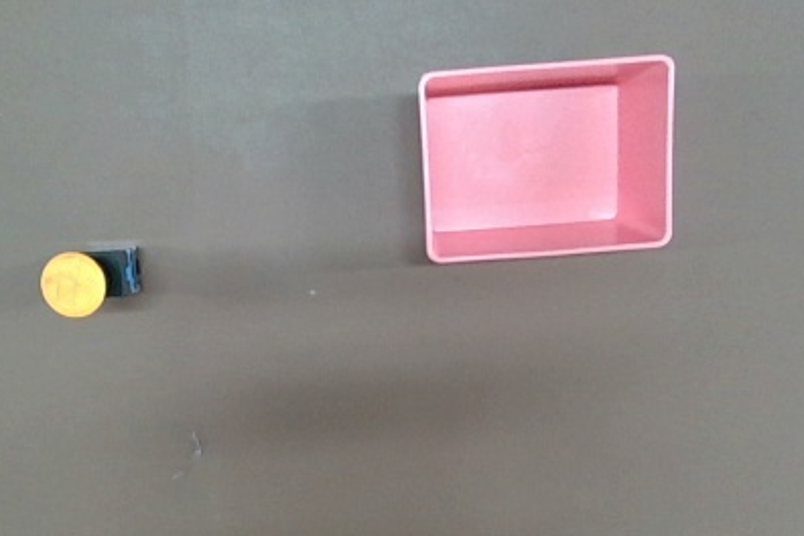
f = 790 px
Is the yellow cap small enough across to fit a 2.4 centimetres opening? No.
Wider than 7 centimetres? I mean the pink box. Yes.
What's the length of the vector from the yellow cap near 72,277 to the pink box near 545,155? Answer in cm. Roughly 31.0 centimetres in a straight line.
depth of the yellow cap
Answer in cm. Its depth is about 45.9 centimetres.
